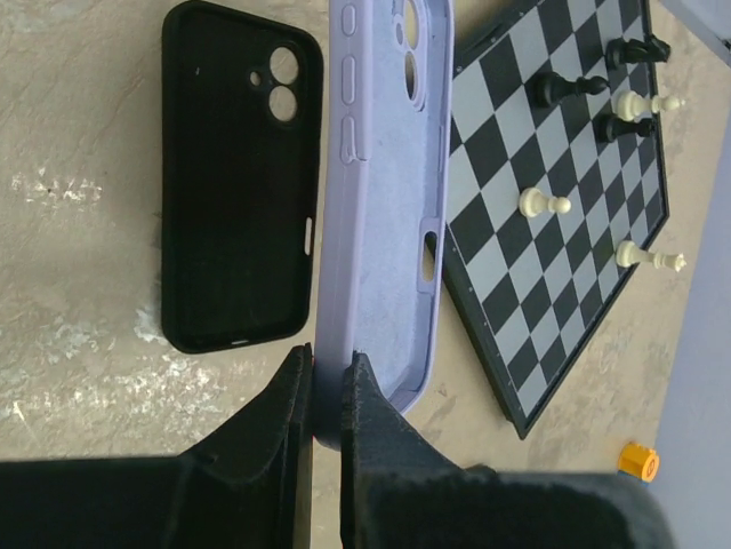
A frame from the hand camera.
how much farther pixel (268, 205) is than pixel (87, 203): 1.9 inches
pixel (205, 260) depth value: 8.9 inches
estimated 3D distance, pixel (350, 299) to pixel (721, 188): 31.2 inches
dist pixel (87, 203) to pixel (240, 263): 2.8 inches
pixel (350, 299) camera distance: 4.7 inches
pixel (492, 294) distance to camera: 13.8 inches
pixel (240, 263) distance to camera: 9.4 inches
